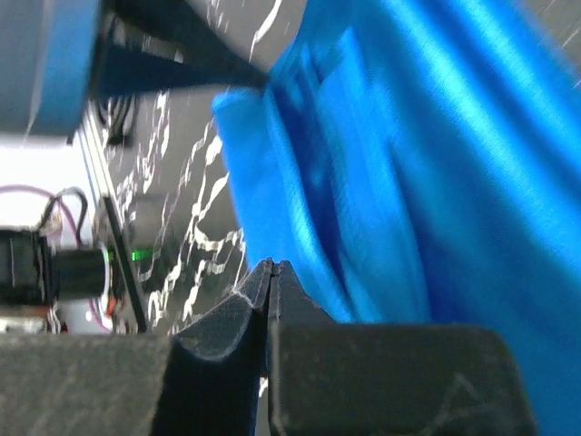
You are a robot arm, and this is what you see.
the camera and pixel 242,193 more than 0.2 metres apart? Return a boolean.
true

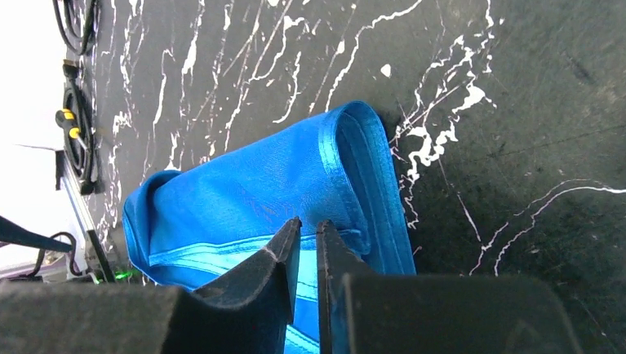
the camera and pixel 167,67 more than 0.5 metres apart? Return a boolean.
false

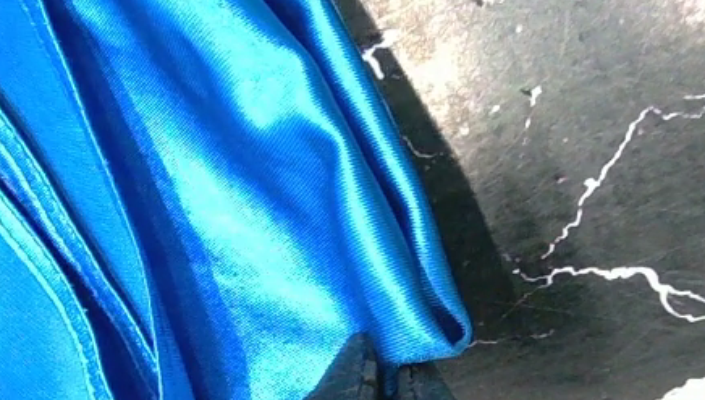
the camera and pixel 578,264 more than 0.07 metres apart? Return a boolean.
true

